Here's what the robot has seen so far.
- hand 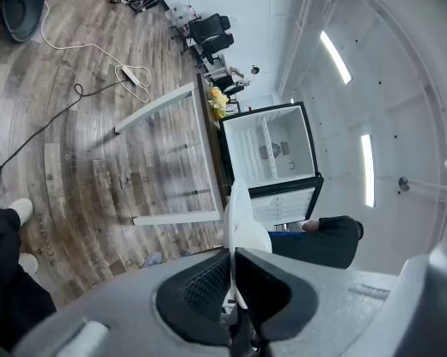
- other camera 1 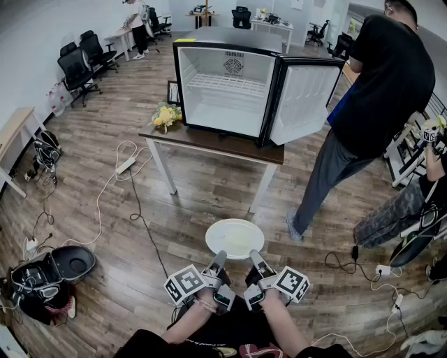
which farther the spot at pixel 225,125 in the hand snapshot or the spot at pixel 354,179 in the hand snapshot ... the spot at pixel 354,179 in the hand snapshot
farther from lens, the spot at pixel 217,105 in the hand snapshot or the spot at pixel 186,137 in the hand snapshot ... the spot at pixel 186,137 in the hand snapshot
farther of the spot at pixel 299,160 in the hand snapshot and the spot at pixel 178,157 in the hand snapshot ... the spot at pixel 178,157 in the hand snapshot
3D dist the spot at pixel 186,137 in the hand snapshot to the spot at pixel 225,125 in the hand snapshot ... 1.48 m
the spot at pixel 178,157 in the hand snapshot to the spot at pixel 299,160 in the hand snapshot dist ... 1.47 m
